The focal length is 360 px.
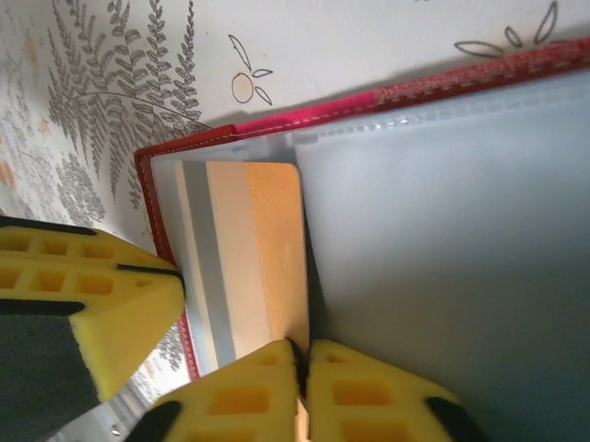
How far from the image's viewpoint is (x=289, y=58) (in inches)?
3.27

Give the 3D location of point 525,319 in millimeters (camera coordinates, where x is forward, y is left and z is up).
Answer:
(61, -39, -17)

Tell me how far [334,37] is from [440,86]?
0.084ft

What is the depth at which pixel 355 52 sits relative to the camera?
72 millimetres

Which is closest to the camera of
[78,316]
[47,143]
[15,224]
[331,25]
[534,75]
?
[534,75]

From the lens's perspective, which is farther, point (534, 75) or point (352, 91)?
point (352, 91)

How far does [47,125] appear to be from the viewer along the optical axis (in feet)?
0.714

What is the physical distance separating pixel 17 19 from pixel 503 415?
282 mm

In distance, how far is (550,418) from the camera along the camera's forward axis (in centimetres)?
6.2

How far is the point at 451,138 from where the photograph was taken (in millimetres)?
62

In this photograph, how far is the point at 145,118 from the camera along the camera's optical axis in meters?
0.135

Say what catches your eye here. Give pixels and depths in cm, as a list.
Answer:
- orange card [253, 249]: 9.8 cm
- frosted sleeve page [442, 249]: 6.7 cm

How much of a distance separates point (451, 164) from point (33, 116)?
267 millimetres

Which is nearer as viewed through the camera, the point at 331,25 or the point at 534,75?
the point at 534,75

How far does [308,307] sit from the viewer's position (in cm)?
8.9

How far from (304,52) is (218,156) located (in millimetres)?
39

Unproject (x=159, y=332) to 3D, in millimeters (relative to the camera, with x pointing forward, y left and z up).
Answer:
(122, 47, -38)

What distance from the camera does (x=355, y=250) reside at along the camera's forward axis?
79 mm
